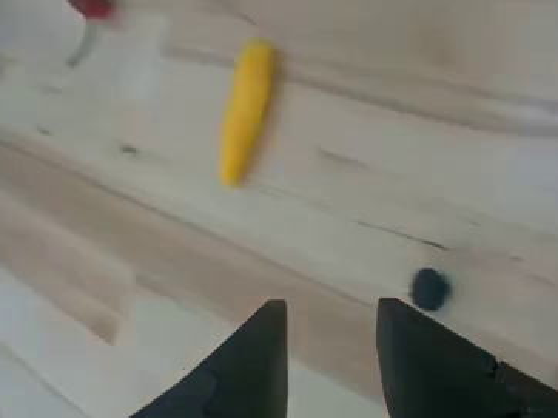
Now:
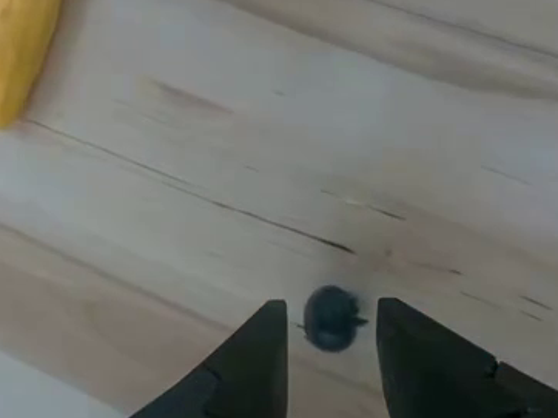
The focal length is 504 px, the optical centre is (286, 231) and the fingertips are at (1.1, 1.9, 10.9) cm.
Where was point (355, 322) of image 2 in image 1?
[445, 293]
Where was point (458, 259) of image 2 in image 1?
[518, 249]
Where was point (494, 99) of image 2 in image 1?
[541, 142]
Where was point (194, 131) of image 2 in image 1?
[346, 179]
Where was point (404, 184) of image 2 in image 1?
[479, 202]
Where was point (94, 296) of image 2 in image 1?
[286, 286]
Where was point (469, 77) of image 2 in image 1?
[523, 130]
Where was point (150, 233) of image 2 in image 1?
[319, 244]
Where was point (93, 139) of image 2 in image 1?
[285, 188]
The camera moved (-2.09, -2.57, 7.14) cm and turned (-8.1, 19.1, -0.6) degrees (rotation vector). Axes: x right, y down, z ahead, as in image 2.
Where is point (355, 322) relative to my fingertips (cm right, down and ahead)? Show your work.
Same point in image 1: (445, 293)
Lens distortion: small
Corrected for the turn = (445, 293) rotated by (8.1, -19.1, 0.6) degrees = (271, 220)
Disparity in y = 220 − 322 = -102 px
Pixels from centre = 220 − 231 = -11 px
Depth = (focal length × move down − pixels from centre × move ahead) / disparity = (504 × (-2.57) − (-11) × 7.14) / (-102) = (-1295.28 − (-78.54)) / (-102) = -1216.74 / (-102) = 11.9 cm
Right of the camera = (x − centre x) × depth / focal length = (355 − 286) × 11.9 / 504 = 1.6 cm
Down from the camera = (y − centre y) × depth / focal length = (322 − 231) × 11.9 / 504 = 2.1 cm
From the fingertips = (right, down, depth) − fingertips = (1.6, 2.1, 11.9) − (1.1, 1.9, 10.9) = (0.5, 0.2, 1.0) cm
Between the fingers? maybe
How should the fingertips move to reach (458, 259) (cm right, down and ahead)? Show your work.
Same point in image 1: (518, 249)
Lens distortion: small
Corrected for the turn = (518, 249) rotated by (8.1, -19.1, 0.6) degrees = (336, 180)
Disparity in x = 336 − 458 = -122 px
Pixels from centre = 336 − 286 = 50 px
Depth = (focal length × move right − pixels from centre × move ahead) / disparity = (504 × (-2.09) − 50 × 7.14) / (-122) = (-1053.36 − 357) / (-122) = -1410.36 / (-122) = 11.6 cm
Right of the camera = (x − centre x) × depth / focal length = (458 − 286) × 11.6 / 504 = 4.0 cm
Down from the camera = (y − centre y) × depth / focal length = (259 − 231) × 11.6 / 504 = 0.6 cm
From the fingertips = (right, down, depth) − fingertips = (4.0, 0.6, 11.6) − (1.1, 1.9, 10.9) = (2.9, -1.3, 0.7) cm
Between the fingers? maybe
